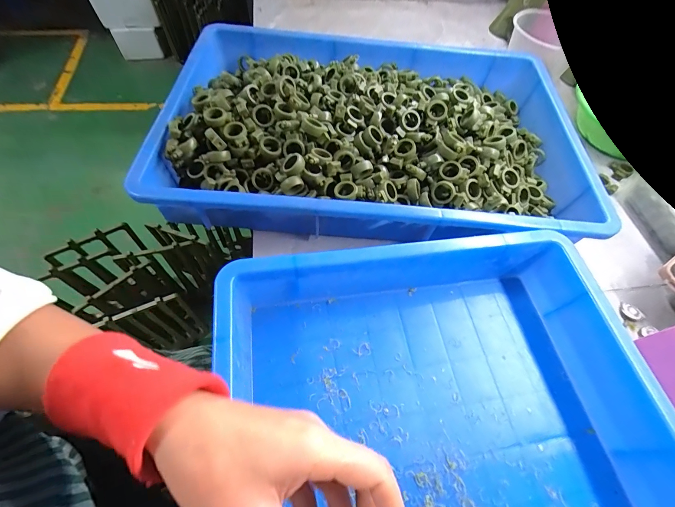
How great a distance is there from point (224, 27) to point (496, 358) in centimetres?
62.4

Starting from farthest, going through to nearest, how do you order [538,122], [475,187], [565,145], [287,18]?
[287,18], [538,122], [565,145], [475,187]

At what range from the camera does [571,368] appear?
0.35 meters

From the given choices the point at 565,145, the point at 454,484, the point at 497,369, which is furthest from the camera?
the point at 565,145

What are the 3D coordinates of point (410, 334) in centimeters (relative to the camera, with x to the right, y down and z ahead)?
(8.2, 9.2, 36.2)

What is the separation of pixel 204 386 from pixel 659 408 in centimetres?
37.0

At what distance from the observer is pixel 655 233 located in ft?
1.50

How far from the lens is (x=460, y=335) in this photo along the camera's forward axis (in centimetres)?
36.3

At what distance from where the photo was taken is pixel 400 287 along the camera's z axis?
0.38 metres

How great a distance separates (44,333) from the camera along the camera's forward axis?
0.23 meters

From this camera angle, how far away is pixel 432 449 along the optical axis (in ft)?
1.00

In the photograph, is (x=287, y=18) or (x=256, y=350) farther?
(x=287, y=18)

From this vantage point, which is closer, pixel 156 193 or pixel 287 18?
pixel 156 193

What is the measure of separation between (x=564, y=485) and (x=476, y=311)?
0.17m

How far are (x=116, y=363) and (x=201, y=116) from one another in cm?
31.5

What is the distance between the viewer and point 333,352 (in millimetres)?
344

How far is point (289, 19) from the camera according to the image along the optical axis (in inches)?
28.77

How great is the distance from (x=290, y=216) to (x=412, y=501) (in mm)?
303

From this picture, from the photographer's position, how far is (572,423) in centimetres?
32.4

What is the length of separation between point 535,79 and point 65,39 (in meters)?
2.44

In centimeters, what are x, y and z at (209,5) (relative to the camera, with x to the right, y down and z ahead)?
(-53.2, -103.1, 133.8)

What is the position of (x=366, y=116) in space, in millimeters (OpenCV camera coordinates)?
(37, -177, 415)

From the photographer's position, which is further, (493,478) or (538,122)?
(538,122)
